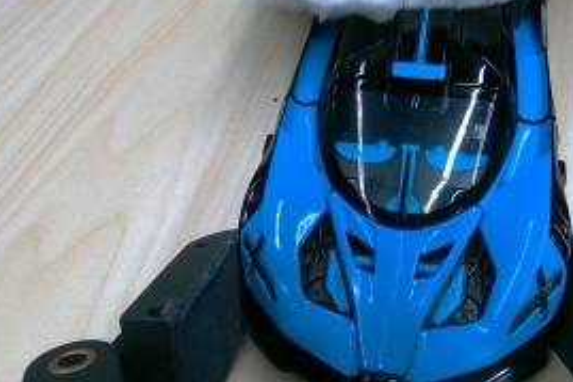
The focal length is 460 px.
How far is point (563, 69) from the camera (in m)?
0.145
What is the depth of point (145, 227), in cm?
12.2
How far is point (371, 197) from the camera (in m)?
0.084
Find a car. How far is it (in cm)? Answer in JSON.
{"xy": [405, 225], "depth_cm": 8.1}
